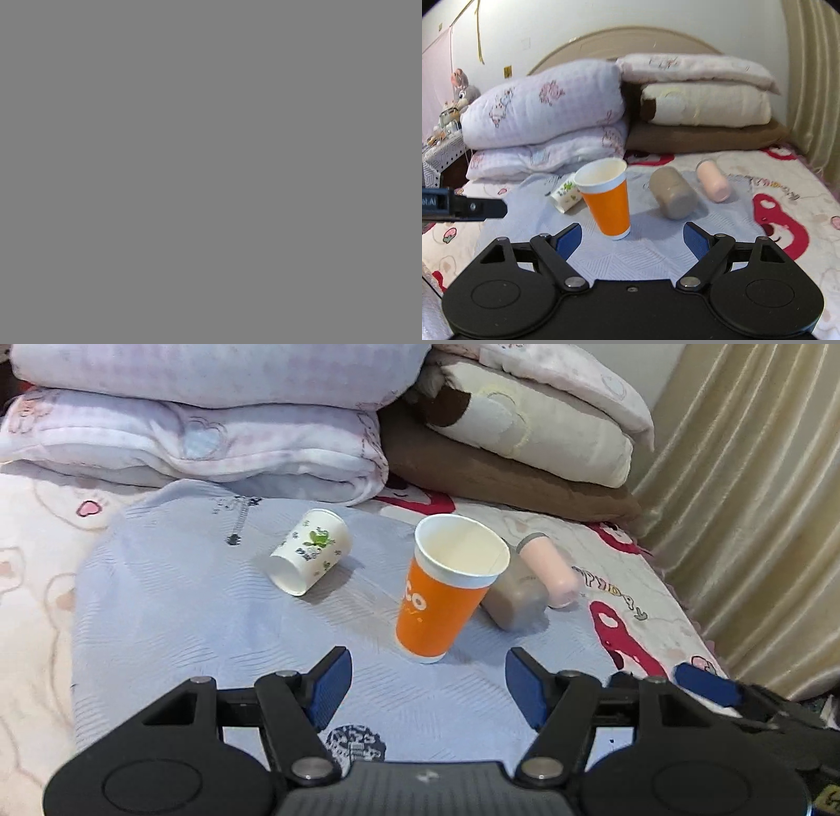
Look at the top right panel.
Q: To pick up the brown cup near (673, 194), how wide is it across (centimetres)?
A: I'd estimate 6.6 cm.
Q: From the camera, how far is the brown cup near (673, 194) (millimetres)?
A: Its depth is about 279 mm.
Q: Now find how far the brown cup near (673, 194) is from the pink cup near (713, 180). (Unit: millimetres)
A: Estimated: 101 mm.
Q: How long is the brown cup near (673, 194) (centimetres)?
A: I'd guess 11.3 cm.
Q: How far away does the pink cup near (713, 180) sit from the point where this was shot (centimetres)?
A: It's roughly 30.7 cm from the lens.
